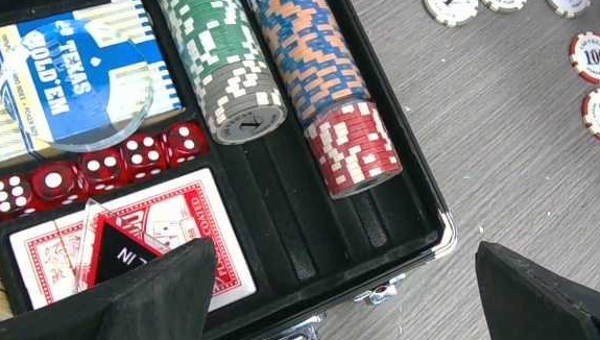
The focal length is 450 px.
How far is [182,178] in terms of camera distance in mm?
225

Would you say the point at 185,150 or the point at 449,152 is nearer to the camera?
the point at 185,150

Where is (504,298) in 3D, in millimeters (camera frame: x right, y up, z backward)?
(55, -35, -114)

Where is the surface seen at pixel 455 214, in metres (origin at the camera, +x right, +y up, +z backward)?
(0.094, -0.027, -0.263)

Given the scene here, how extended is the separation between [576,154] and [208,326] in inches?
9.92

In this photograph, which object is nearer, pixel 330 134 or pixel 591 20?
pixel 330 134

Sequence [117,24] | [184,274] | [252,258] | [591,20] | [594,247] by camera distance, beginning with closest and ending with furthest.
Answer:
[184,274] → [252,258] → [117,24] → [594,247] → [591,20]

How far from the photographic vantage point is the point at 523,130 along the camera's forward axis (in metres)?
0.283

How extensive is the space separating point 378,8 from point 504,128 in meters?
0.114

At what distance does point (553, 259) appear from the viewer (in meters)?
0.261

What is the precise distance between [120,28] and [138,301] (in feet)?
0.590

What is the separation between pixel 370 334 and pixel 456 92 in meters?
0.160

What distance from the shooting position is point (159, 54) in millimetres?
239

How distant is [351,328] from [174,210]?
110mm

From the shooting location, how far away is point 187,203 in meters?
0.222

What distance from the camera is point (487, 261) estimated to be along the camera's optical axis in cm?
12.9

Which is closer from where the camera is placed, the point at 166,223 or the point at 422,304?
the point at 166,223

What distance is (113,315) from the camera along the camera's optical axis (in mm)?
89

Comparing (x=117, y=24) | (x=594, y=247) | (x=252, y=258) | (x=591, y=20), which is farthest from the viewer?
(x=591, y=20)

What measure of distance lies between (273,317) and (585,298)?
0.472 ft

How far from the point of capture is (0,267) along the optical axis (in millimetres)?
207

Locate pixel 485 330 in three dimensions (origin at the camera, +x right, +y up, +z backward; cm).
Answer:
(10.7, -9.3, -24.5)

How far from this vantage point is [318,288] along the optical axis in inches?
8.12
